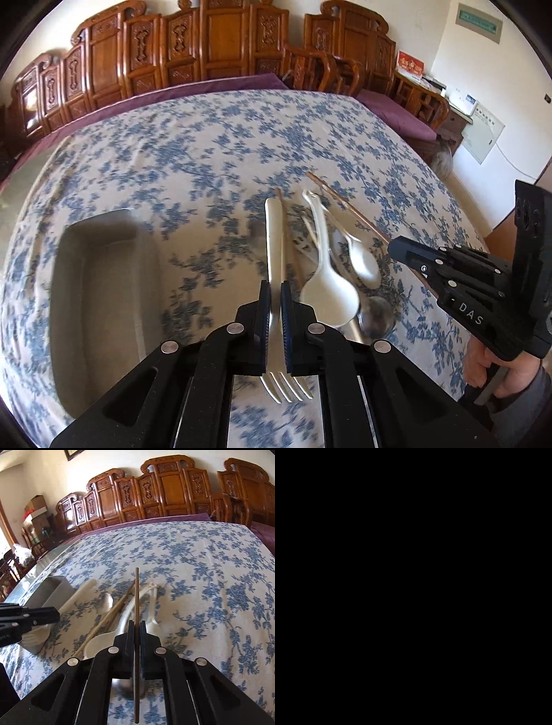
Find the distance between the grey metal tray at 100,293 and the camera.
0.173 m.

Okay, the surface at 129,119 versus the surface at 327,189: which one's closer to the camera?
The surface at 327,189 is closer to the camera.

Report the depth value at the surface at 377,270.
About 0.217 m from the camera.

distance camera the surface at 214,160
Somewhere near 0.309 m.

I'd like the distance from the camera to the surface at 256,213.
About 0.259 m from the camera.

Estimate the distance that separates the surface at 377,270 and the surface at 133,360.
My estimate is 0.275 m.

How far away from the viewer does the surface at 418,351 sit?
0.176 m or so.

